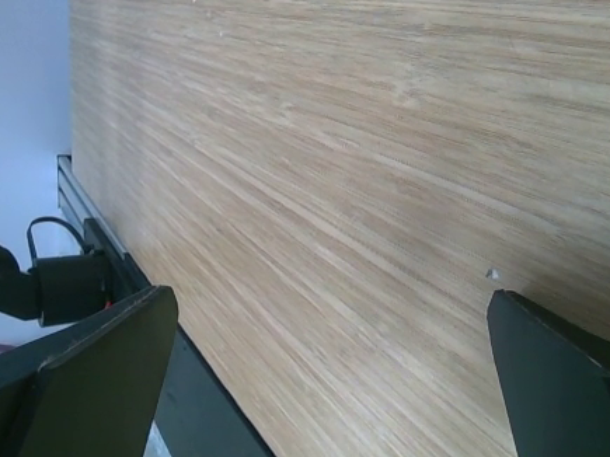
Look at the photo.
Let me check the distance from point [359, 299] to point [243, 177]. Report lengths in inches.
~4.2 inches
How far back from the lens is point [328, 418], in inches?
Around 9.1 inches.
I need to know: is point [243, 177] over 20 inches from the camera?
no
